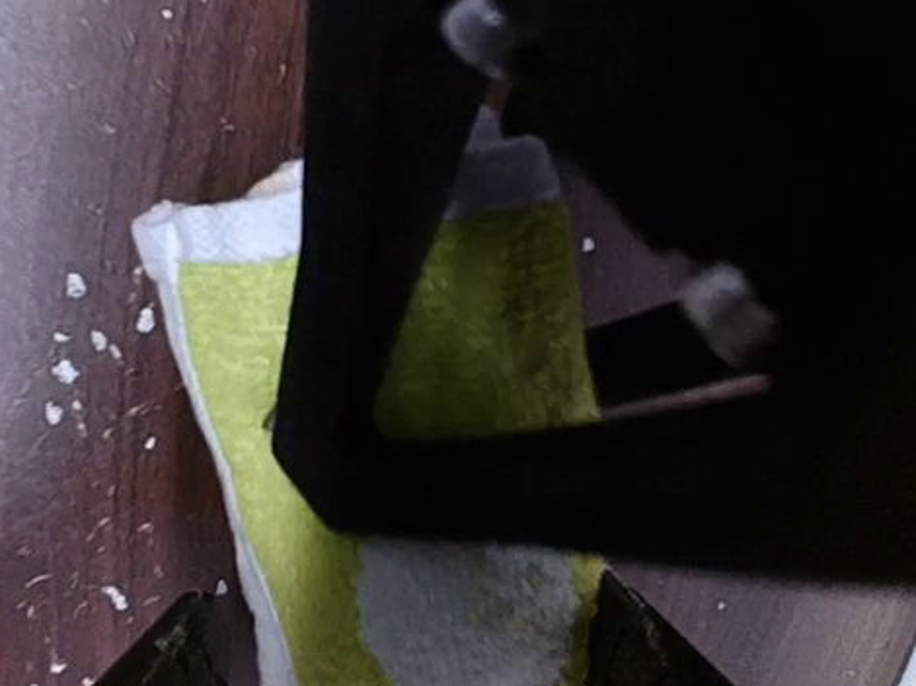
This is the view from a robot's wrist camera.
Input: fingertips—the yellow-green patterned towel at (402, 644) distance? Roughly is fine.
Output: 2 cm
